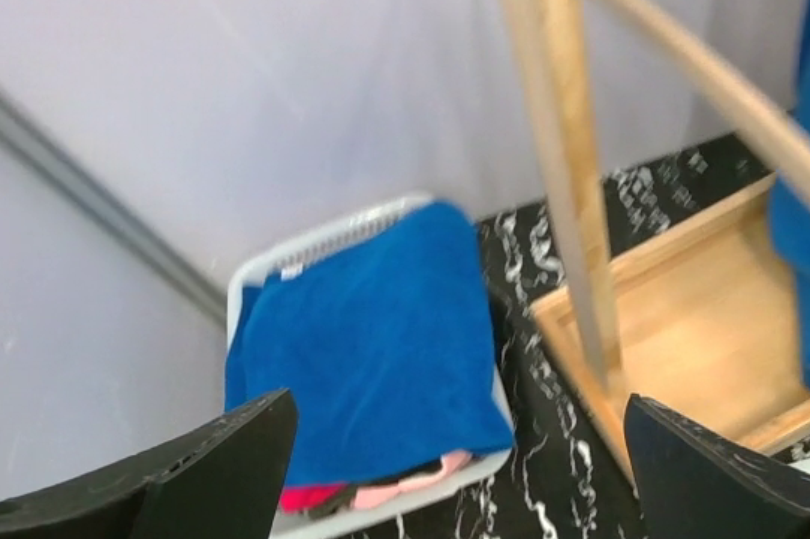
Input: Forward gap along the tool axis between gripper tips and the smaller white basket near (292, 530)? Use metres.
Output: 0.114 metres
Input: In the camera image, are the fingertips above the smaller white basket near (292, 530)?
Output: yes
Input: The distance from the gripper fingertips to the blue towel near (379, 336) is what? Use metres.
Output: 0.410 metres
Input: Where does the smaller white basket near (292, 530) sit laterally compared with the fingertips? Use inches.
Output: 5.9 inches left
